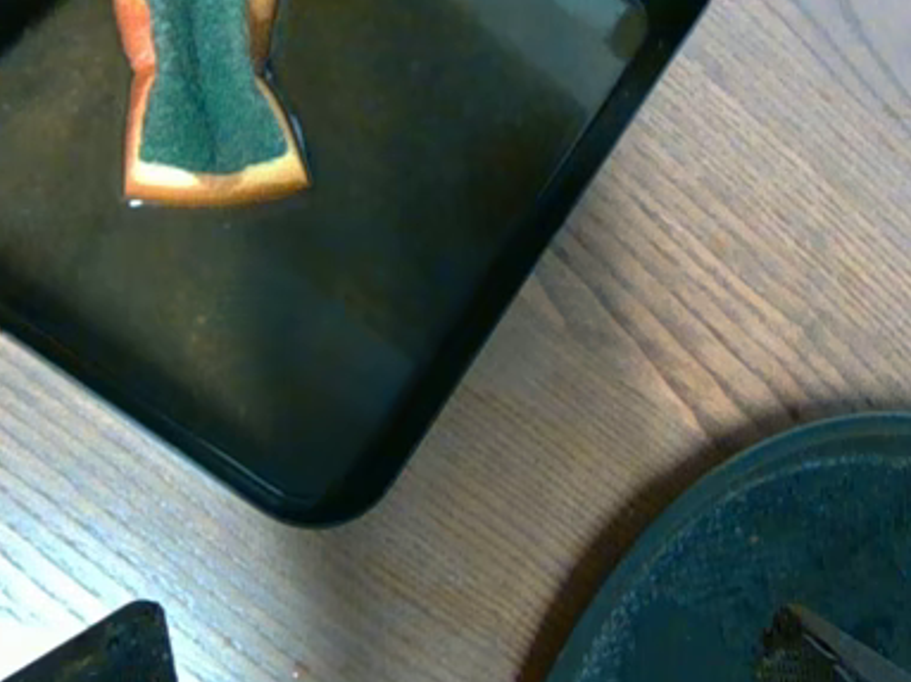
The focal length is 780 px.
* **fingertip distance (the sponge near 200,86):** 0.21 meters
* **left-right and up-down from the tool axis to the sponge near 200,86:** 0.08 meters left and 0.05 meters up
